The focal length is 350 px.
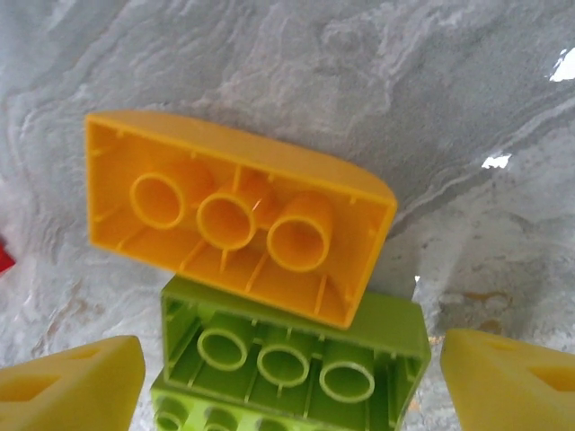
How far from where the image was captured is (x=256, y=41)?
0.079 meters

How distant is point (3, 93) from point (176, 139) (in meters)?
0.068

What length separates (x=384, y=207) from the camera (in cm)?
6.5

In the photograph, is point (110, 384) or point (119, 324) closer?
point (110, 384)

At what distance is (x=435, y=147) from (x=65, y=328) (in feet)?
0.471

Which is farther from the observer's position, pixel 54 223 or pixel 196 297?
pixel 54 223

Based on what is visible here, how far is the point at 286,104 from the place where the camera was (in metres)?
0.083

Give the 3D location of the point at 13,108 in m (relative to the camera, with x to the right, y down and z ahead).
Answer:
(-0.078, -0.031, 0.099)

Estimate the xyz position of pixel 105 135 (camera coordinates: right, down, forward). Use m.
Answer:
(-0.038, -0.017, 0.073)

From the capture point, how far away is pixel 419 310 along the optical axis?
0.299 ft

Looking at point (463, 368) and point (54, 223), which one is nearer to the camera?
point (463, 368)

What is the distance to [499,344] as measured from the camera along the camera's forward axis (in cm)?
8.0

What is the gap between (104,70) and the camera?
3.50 inches

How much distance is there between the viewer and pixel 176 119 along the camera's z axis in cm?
8.2

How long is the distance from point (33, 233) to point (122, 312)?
40 mm

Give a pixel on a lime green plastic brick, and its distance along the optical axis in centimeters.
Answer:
[287,350], 8.4 centimeters

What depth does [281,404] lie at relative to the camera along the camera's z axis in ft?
0.304

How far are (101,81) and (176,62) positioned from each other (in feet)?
0.073
